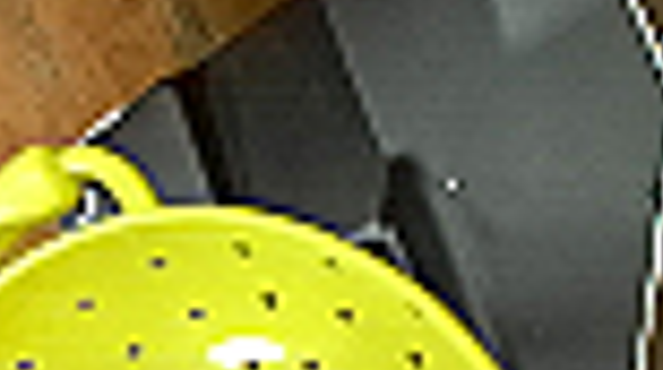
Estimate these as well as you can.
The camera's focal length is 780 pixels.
the spot at <228, 245> observed depth	0.148 m
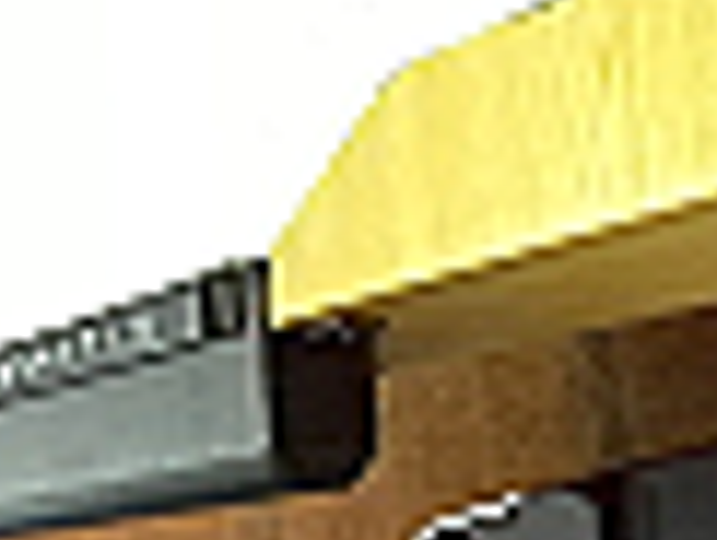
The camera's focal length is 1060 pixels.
the spot at <664, 264> observed depth	0.267 m
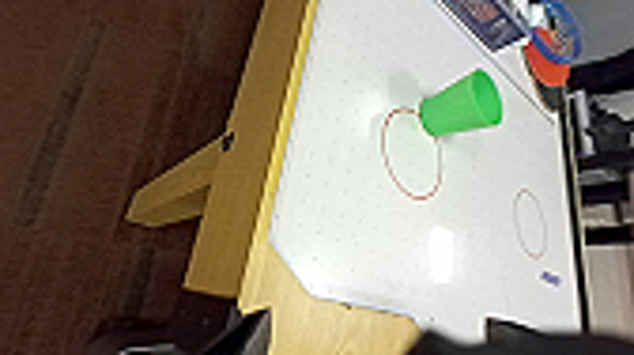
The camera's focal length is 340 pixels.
the spot at <156, 134> observed depth	1.016 m
